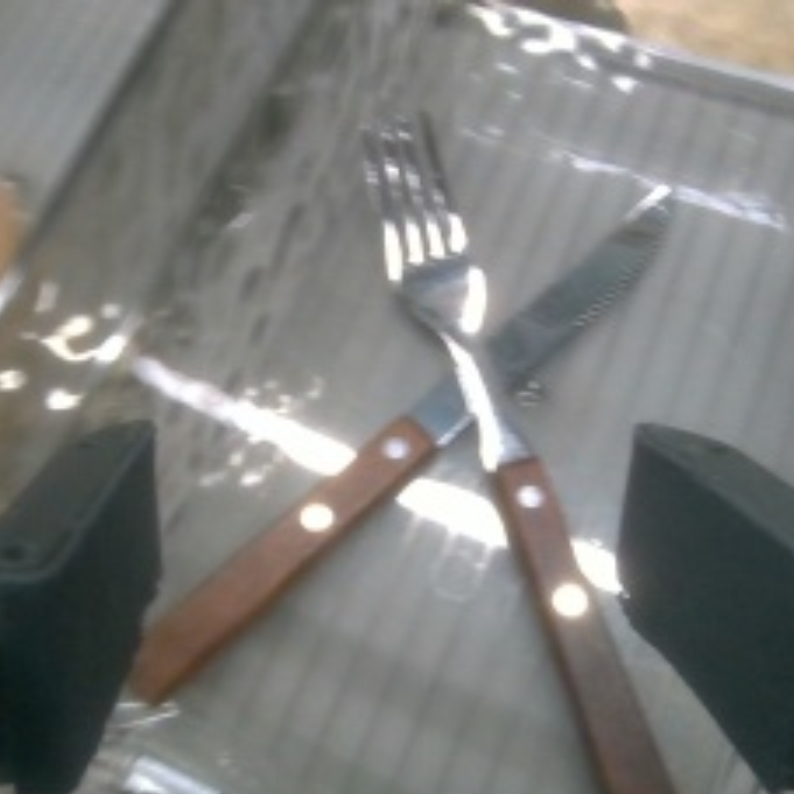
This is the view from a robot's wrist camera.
What would you say the width of the wooden handle seen at 236,596 is? Measure in millimetres. Roughly is fine. Just the number.
15
Can you measure the wooden handle seen at 236,596 to the fork seen at 431,271? Measure in millimetres. Roughly is fine. Just the number.
110
In this image, which is closer: the wooden handle seen at 236,596 or the fork?
wooden handle
